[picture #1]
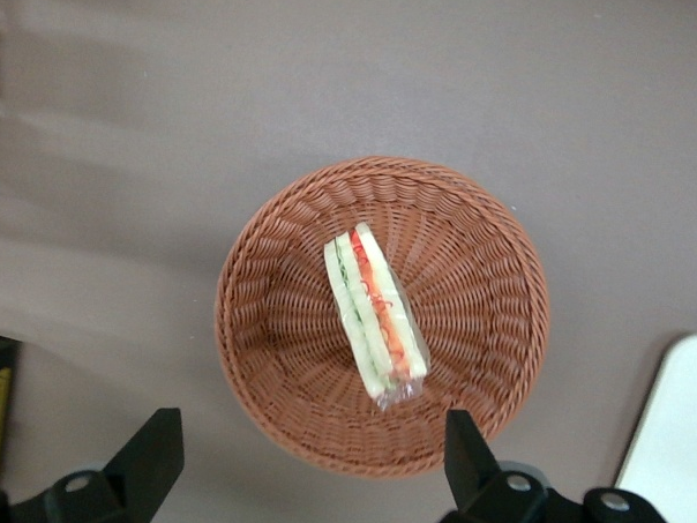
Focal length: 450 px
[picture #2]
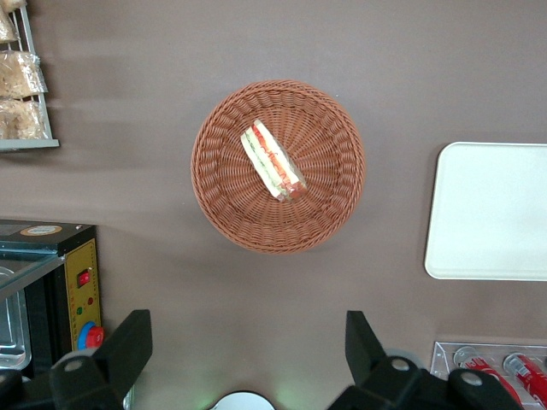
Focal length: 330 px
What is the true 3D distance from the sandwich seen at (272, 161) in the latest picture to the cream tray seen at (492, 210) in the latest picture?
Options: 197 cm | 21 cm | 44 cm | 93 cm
44 cm
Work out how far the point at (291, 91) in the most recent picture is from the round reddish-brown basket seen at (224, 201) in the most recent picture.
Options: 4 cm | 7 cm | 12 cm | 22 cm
22 cm
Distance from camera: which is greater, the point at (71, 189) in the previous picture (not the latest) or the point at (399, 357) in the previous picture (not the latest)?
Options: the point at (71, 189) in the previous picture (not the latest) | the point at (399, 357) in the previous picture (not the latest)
the point at (71, 189) in the previous picture (not the latest)
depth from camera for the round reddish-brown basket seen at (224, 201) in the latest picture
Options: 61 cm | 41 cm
61 cm
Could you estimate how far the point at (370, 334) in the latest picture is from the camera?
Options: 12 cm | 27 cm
12 cm
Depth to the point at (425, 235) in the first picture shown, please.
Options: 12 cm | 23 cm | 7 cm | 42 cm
42 cm
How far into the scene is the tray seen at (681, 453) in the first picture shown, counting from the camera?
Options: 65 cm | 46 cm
46 cm
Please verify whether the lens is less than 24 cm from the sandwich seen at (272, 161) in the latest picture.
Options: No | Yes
No
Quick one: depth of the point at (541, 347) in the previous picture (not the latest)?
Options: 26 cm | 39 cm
39 cm
